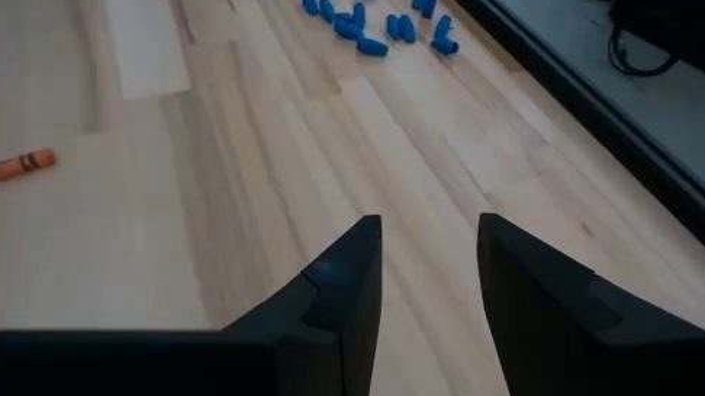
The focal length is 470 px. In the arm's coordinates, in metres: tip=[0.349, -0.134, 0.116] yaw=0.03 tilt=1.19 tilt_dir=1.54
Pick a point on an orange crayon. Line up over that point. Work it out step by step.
Orange crayon: at (12, 167)
Where the gripper would land: below the image
Error right in the image ~ -0.190 m
Error up in the image ~ 0.105 m
Image right, in the arm's axes = (cos(yaw), sin(yaw)) = (cos(0.03), sin(0.03)) = (1.000, 0.030)
Image up, in the arm's axes = (-sin(yaw), cos(yaw)) = (-0.030, 1.000)
Move = error right * image right + error up * image up = -0.190 * (1.000, 0.030) + 0.105 * (-0.030, 1.000) = (-0.193, 0.099) m
Target = tip + move = (0.349, -0.134) + (-0.193, 0.099) = (0.156, -0.035) m
Distance to move = sqrt((-0.193)**2 + 0.099**2) = 0.217 m
Lined up before moving (within 0.02 m)? 0.217 >= 0.02, so no
